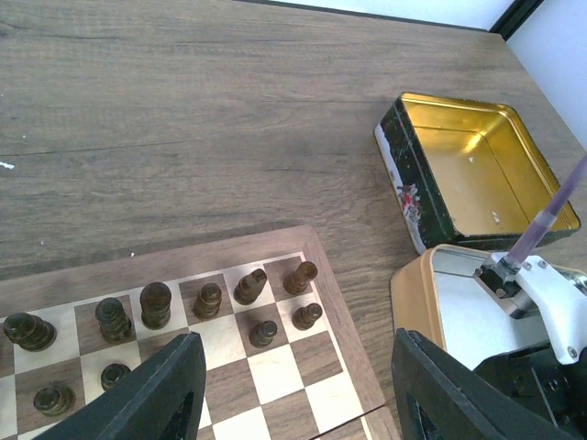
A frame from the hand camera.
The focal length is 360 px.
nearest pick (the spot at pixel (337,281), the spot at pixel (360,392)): spot at pixel (360,392)
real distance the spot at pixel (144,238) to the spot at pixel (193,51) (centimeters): 23
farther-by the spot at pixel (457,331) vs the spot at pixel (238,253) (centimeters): 5
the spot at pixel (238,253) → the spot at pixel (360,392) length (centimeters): 13
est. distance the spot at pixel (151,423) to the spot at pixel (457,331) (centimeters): 31
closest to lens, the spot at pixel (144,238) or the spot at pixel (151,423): spot at pixel (151,423)
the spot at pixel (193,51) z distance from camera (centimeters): 38
